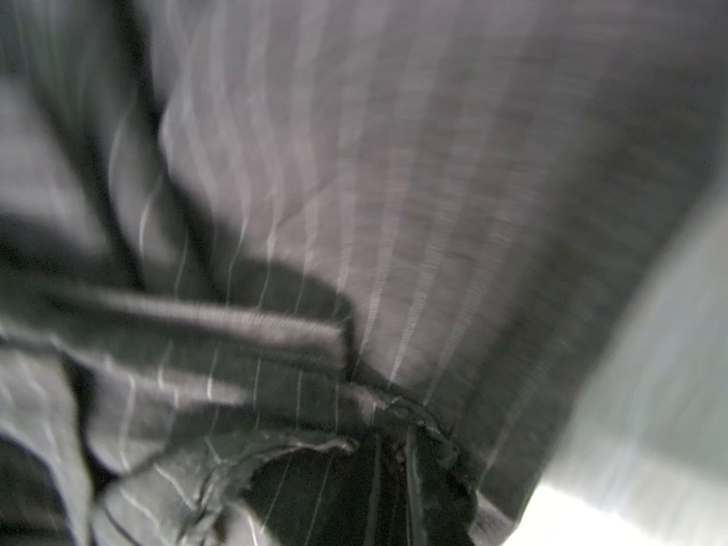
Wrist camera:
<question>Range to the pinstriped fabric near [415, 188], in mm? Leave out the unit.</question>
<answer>77</answer>
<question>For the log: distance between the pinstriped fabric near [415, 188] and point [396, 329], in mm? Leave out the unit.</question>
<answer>38</answer>
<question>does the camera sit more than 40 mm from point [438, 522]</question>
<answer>Yes</answer>
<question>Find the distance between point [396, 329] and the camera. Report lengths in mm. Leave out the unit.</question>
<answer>90</answer>
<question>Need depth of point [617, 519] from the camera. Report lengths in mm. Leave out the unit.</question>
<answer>75</answer>
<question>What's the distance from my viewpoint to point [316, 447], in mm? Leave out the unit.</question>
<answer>100</answer>
